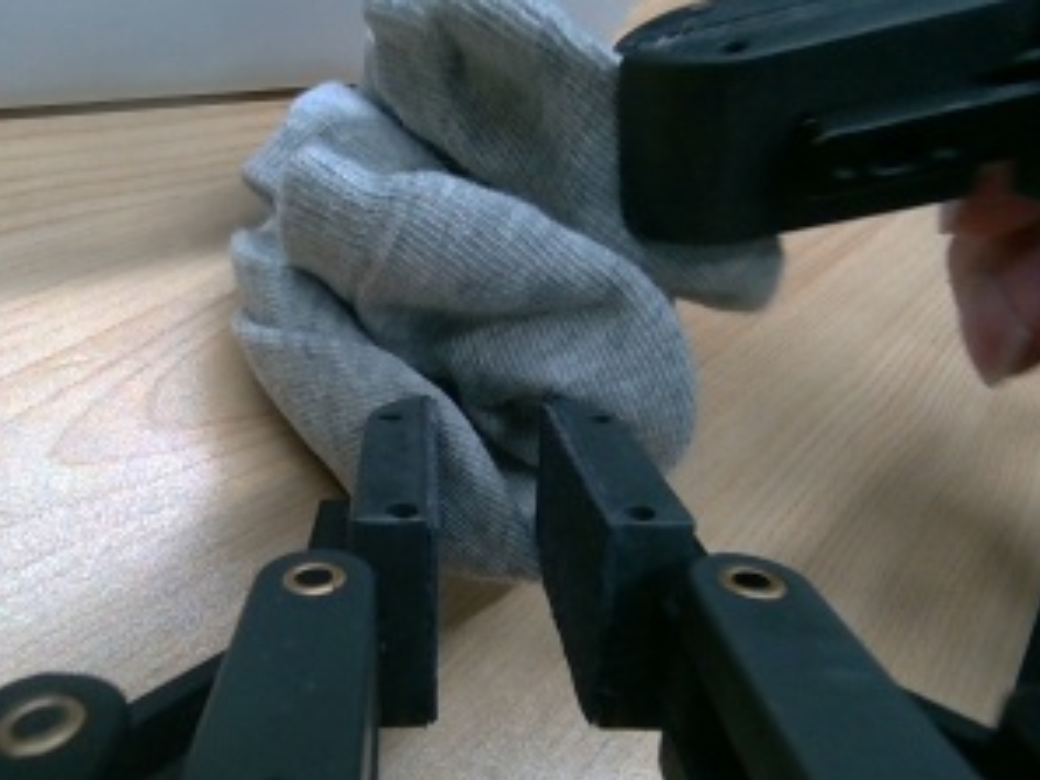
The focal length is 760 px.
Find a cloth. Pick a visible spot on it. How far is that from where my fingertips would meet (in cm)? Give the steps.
Where the fingertips would meet: pixel (478, 470), depth ~ 11.4 cm
Cloth: pixel (453, 281), depth ~ 9.4 cm
Ahead = object depth - fingertip depth = 9.4 - 11.4 = -2.0 cm
Right of the fingertips ~ -0.5 cm
Down from the fingertips ~ -2.5 cm
Distance = sqrt(ahead**2 + right**2 + down**2) = sqrt((-2.0)**2 + (-0.5)**2 + (-2.5)**2) = 3.2 cm
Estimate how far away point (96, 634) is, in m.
0.100
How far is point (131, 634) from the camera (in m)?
0.101
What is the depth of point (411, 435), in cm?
8.7
